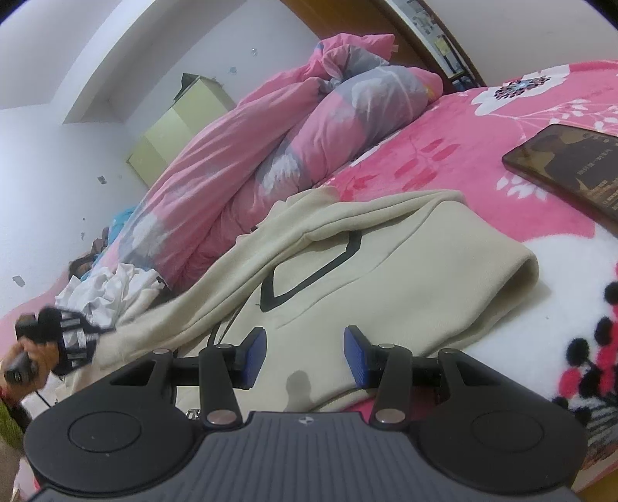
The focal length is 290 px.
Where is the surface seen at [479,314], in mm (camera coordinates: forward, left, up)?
(103, -71, -21)

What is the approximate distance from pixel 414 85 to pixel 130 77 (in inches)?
119.61

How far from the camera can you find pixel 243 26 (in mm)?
1944

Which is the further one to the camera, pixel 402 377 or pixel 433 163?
pixel 433 163

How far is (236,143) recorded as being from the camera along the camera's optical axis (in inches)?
27.25

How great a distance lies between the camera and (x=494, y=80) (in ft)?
4.077

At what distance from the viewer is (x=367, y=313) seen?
13.9 centimetres

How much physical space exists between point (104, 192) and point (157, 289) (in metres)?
1.862

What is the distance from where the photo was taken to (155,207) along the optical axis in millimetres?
702

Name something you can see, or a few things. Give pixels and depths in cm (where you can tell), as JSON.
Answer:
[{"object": "black outlined emblem", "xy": [279, 300], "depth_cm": 23.4}, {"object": "bunched pink-and-grey floral quilt", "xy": [270, 147], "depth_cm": 74.4}, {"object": "dark glossy tablet", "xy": [572, 166]}]

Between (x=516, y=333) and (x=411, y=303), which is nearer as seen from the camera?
(x=516, y=333)

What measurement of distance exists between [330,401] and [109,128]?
3209mm

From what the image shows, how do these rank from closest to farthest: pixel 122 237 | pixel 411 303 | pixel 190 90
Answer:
pixel 411 303
pixel 122 237
pixel 190 90

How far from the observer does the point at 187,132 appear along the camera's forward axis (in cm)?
205.4

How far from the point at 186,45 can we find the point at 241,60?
62.6 centimetres

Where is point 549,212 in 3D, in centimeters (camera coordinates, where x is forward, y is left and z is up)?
(11.7, -13.6, 2.9)

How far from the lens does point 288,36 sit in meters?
1.982

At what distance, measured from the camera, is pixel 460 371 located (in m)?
0.074
